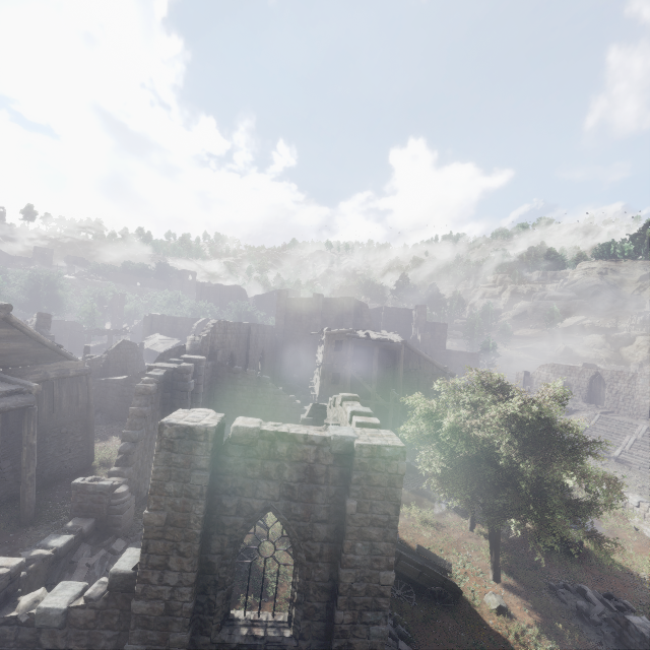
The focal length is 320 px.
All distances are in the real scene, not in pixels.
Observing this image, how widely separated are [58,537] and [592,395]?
166 feet

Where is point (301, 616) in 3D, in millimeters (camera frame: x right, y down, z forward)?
(-589, 7209, 8023)

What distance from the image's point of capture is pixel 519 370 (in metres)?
71.5

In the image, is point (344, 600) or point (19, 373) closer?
point (344, 600)

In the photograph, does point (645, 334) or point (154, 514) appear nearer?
point (154, 514)

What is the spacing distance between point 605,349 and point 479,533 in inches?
2999

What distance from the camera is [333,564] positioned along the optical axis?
8141 mm

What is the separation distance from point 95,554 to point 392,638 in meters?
10.1

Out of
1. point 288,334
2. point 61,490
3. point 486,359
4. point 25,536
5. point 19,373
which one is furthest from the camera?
point 486,359

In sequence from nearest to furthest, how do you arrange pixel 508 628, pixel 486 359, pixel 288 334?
1. pixel 508 628
2. pixel 288 334
3. pixel 486 359

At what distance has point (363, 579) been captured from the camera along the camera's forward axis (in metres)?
7.88

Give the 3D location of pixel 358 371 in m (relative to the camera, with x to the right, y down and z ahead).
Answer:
(3.08, 4.31, 30.28)

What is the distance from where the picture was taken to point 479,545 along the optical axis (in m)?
15.8

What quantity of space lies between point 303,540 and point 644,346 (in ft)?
275

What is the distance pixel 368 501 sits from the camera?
793 centimetres

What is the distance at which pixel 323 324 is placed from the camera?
143 feet

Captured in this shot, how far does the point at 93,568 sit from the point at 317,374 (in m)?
21.9

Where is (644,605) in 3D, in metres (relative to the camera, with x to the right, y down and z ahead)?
(12.96, 11.39, 13.19)

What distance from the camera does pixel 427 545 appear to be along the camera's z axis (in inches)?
593

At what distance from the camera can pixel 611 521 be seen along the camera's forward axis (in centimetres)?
1972

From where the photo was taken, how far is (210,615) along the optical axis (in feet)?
25.7

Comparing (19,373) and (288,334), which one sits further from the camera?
(288,334)

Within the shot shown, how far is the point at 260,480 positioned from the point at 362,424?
314 centimetres
